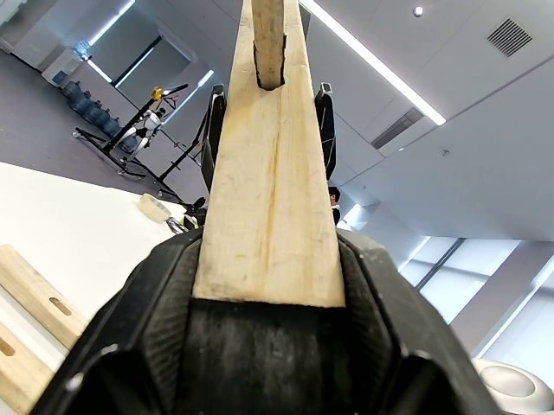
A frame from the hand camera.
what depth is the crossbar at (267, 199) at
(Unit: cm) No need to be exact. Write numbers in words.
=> eight centimetres
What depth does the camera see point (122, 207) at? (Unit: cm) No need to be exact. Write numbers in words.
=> eighty centimetres
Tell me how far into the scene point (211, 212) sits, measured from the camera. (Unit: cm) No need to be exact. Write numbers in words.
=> eight centimetres
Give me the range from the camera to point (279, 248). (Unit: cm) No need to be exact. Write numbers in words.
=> eight centimetres
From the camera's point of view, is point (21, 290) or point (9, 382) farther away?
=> point (21, 290)
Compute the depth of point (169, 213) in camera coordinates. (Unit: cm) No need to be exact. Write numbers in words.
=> ninety-eight centimetres
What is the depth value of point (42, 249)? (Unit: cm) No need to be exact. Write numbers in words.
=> forty-one centimetres
